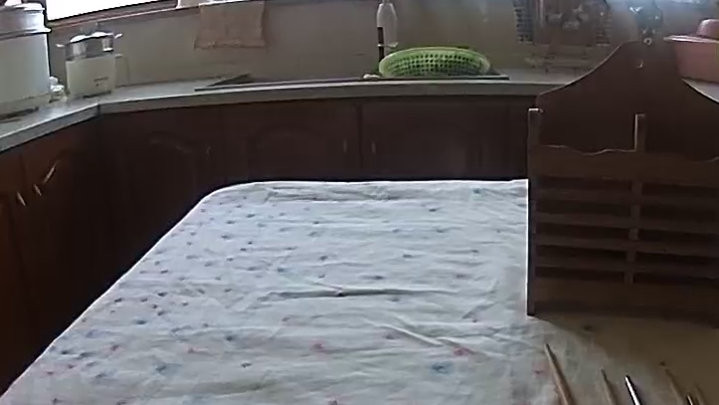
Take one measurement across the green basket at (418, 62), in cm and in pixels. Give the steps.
Actual span ≈ 28.3 cm
Edge pixels: (380, 62), (489, 62)
Apparent span = 489 − 380 = 109 px
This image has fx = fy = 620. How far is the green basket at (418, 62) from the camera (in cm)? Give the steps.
Depth = focal length × actual span ÷ apparent span = 620 × 28.3 ÷ 109 = 161.0 cm
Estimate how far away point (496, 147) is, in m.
1.450
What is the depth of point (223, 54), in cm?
189.2
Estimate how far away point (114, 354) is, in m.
0.361
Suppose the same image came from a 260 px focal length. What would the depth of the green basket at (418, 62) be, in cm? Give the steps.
Depth = focal length × actual span ÷ apparent span = 260 × 28.3 ÷ 109 = 67.5 cm
